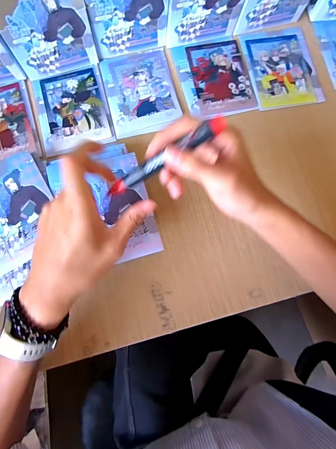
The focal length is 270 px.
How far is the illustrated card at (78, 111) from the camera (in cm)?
42.1
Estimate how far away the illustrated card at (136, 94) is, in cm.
42.7
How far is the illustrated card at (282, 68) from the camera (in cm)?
43.7
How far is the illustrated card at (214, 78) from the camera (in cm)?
43.3
